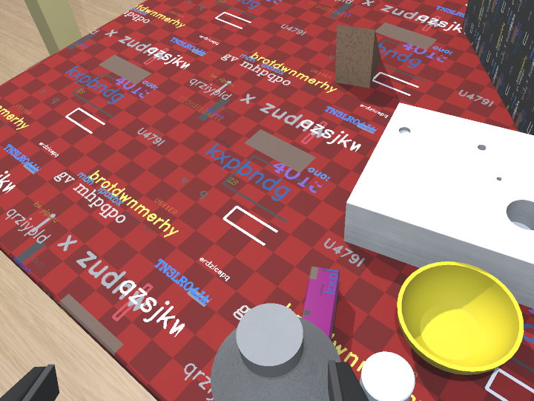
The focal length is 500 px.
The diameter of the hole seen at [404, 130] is 10 millimetres.
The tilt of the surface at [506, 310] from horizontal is 73°.
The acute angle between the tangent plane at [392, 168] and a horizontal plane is 0°.
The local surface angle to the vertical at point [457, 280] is 25°.
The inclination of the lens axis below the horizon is 50°.
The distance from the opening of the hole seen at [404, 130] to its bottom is 3 millimetres.
